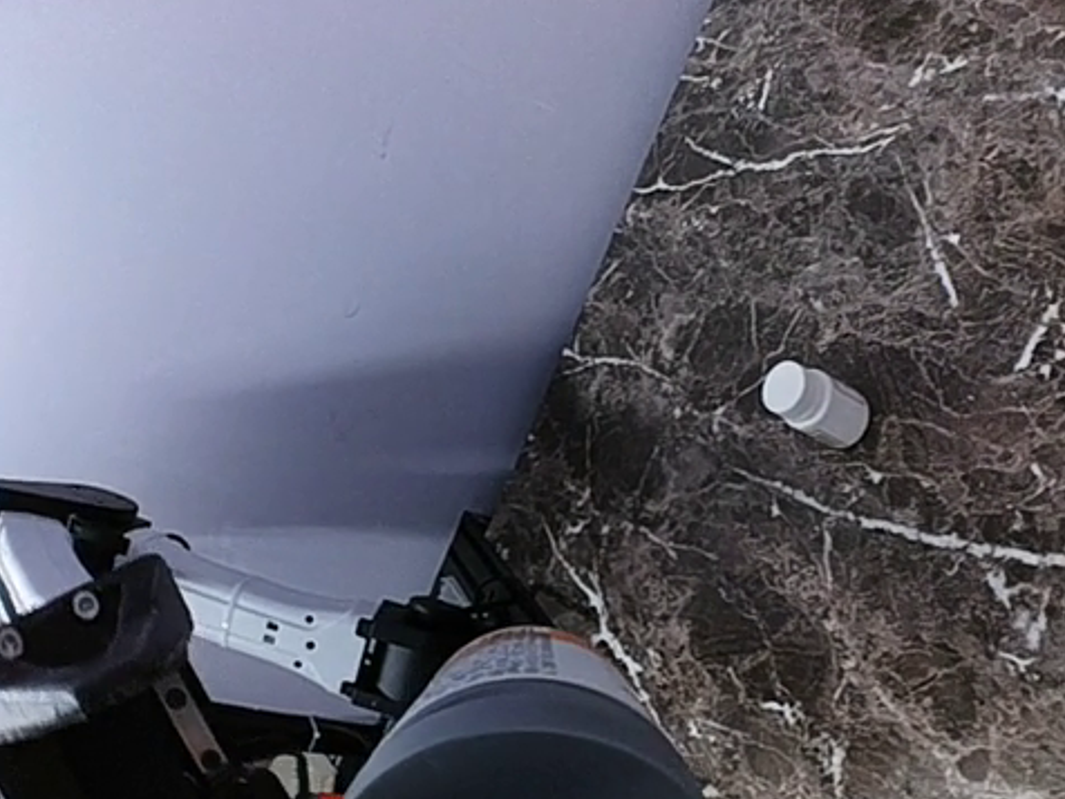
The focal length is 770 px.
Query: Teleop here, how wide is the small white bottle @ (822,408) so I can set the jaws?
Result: around 32 millimetres
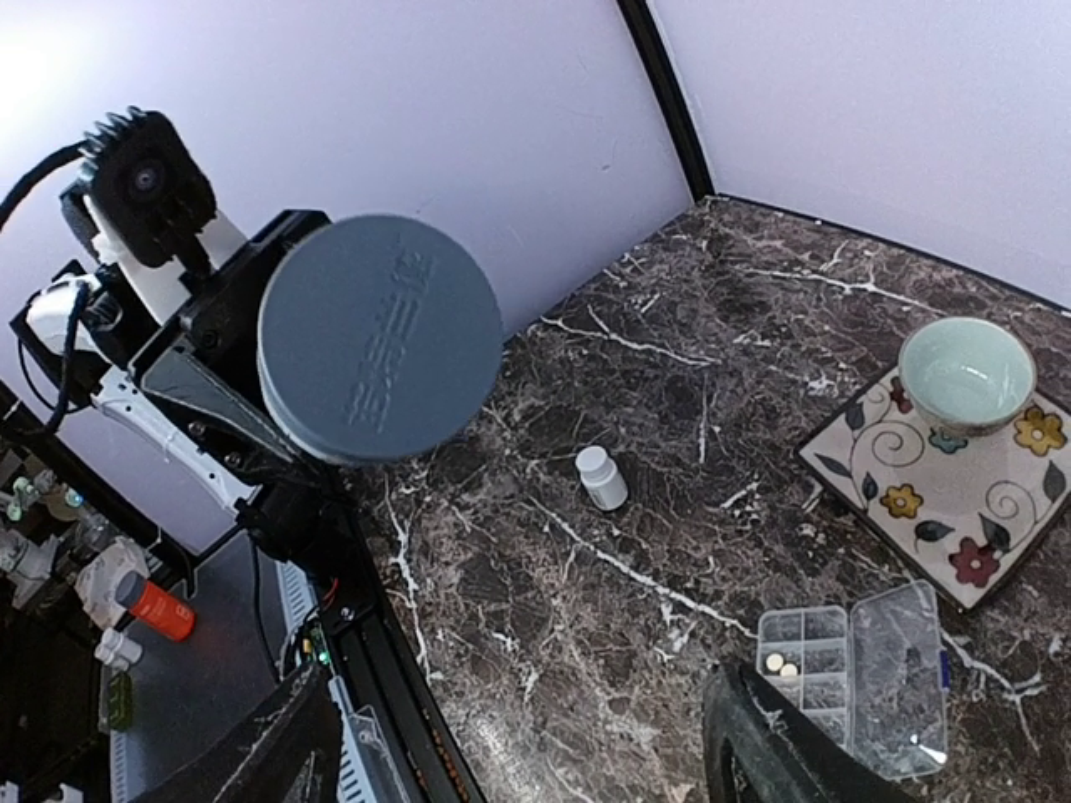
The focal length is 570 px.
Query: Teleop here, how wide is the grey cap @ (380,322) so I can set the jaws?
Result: around 50 millimetres
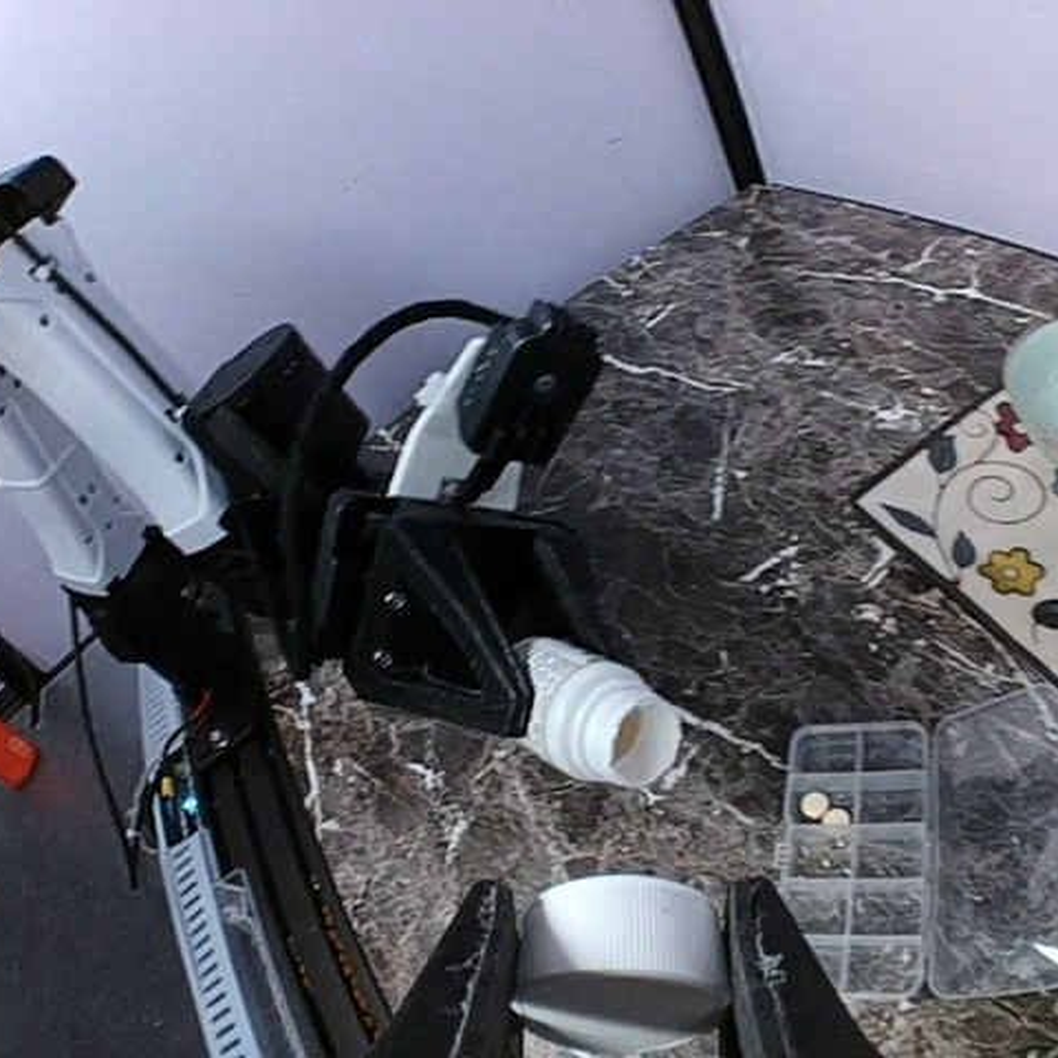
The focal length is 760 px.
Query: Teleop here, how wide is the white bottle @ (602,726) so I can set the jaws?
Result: around 40 millimetres
